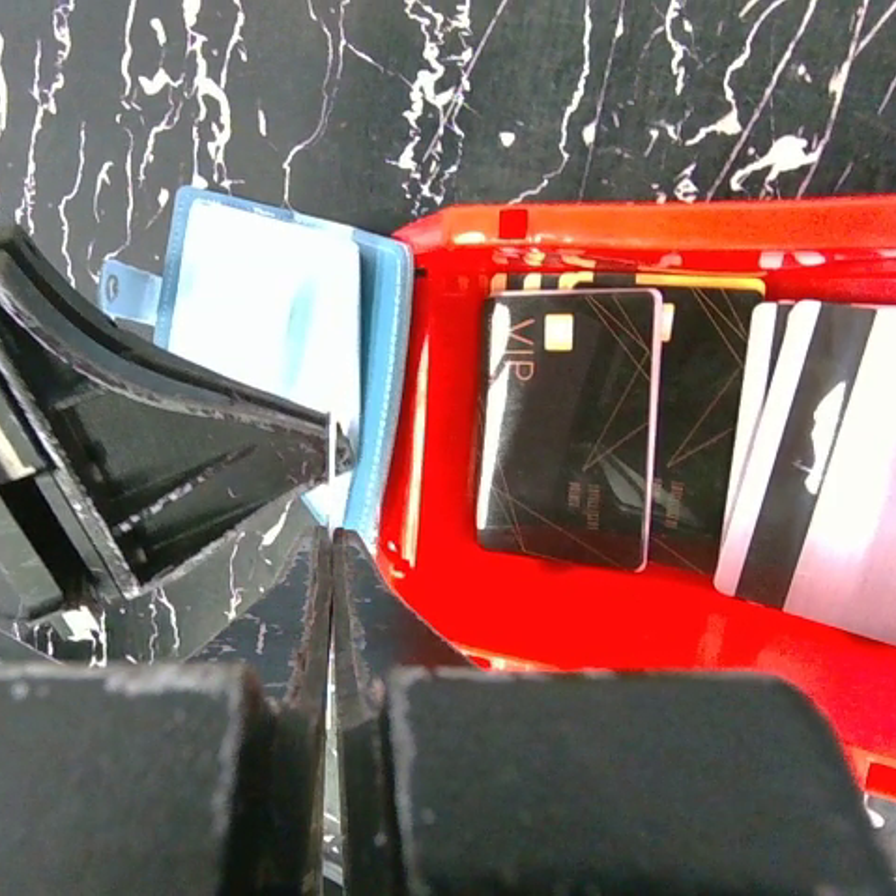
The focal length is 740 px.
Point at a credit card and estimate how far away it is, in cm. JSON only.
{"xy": [569, 380], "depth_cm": 22.9}
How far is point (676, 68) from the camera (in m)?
0.215
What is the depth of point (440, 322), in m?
0.224
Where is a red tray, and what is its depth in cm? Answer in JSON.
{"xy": [515, 610], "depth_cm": 22.3}
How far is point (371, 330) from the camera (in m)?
0.216
